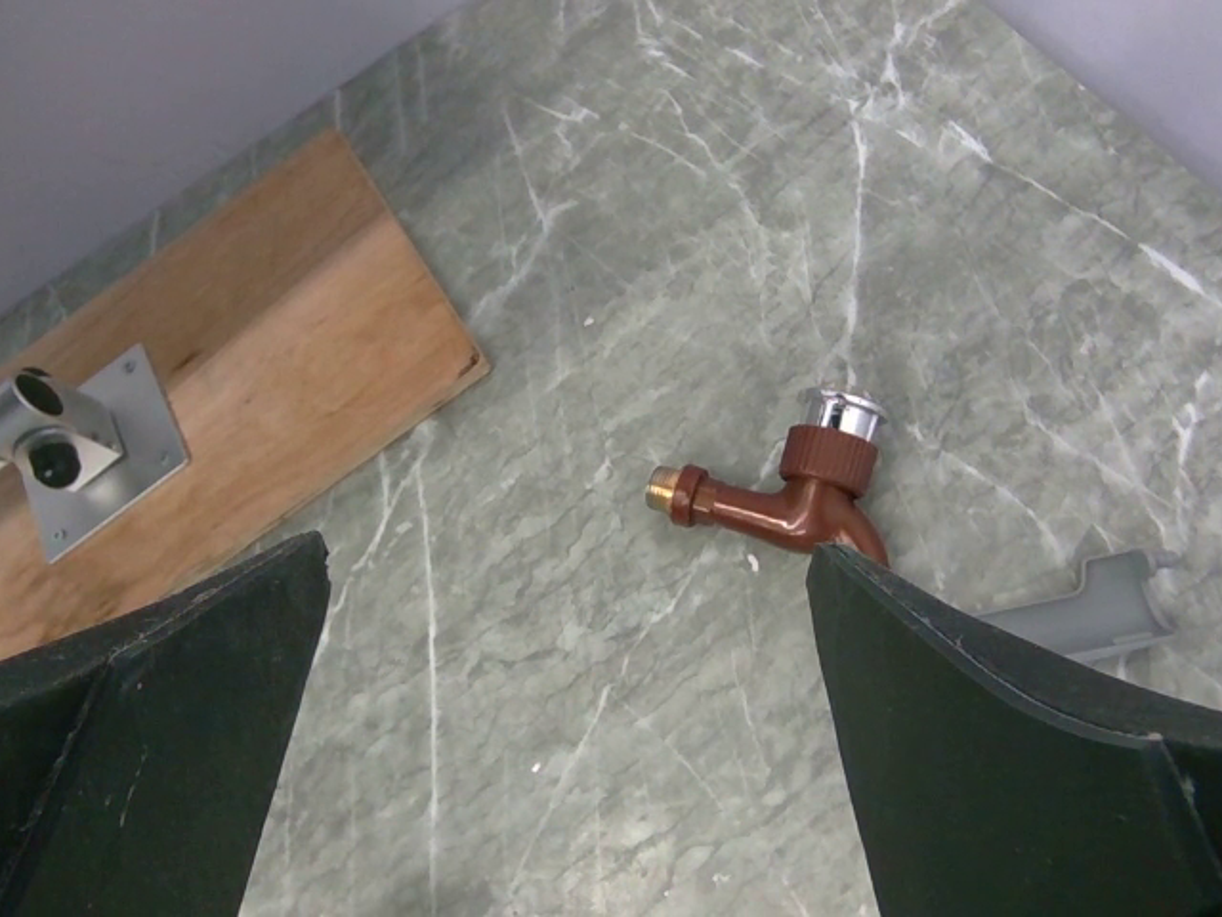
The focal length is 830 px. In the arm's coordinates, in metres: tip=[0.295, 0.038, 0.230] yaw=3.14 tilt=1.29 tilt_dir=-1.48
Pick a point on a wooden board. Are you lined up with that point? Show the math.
Wooden board: pixel (291, 316)
Spot straight below the gripper: (753, 698)
Gap right in the image ≈ -0.245 m
Gap up in the image ≈ 0.220 m
Image right, in the arm's axes = (cos(yaw), sin(yaw)) = (cos(3.14), sin(3.14)) = (-1.000, 0.002)
Image up, in the arm's axes = (-sin(yaw), cos(yaw)) = (-0.002, -1.000)
Move = gap right × image right + gap up × image up = -0.245 × (-1.000, 0.002) + 0.220 × (-0.002, -1.000) = (0.245, -0.220) m
Goal = tip + move = (0.295, 0.038) + (0.245, -0.220) = (0.540, -0.182) m
Distance to move = √(0.245² + (-0.220)²) = 0.329 m
Lined up (within 0.02 m)? 0.329 ≥ 0.02, so no
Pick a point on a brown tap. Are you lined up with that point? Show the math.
Brown tap: pixel (808, 514)
Spot straight below the gripper: (753, 698)
Gap right in the image ≈ 0.031 m
Gap up in the image ≈ 0.069 m
Image right, in the arm's axes = (cos(yaw), sin(yaw)) = (cos(3.14), sin(3.14)) = (-1.000, 0.002)
Image up, in the arm's axes = (-sin(yaw), cos(yaw)) = (-0.002, -1.000)
Move = gap right × image right + gap up × image up = 0.031 × (-1.000, 0.002) + 0.069 × (-0.002, -1.000) = (-0.031, -0.069) m
Goal = tip + move = (0.295, 0.038) + (-0.031, -0.069) = (0.264, -0.031) m
Distance to move = √((-0.031)² + (-0.069)²) = 0.076 m
Lined up (within 0.02 m)? 0.076 ≥ 0.02, so no
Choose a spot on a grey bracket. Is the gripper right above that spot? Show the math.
Grey bracket: pixel (1100, 621)
Spot straight below the gripper: (753, 698)
Gap right in the image ≈ 0.133 m
Gap up in the image ≈ 0.022 m
Image right, in the arm's axes = (cos(yaw), sin(yaw)) = (cos(3.14), sin(3.14)) = (-1.000, 0.002)
Image up, in the arm's axes = (-sin(yaw), cos(yaw)) = (-0.002, -1.000)
Move = gap right × image right + gap up × image up = 0.133 × (-1.000, 0.002) + 0.022 × (-0.002, -1.000) = (-0.133, -0.022) m
Goal = tip + move = (0.295, 0.038) + (-0.133, -0.022) = (0.162, 0.016) m
Distance to move = √((-0.133)² + (-0.022)²) = 0.135 m
Lined up (within 0.02 m)? 0.135 ≥ 0.02, so no
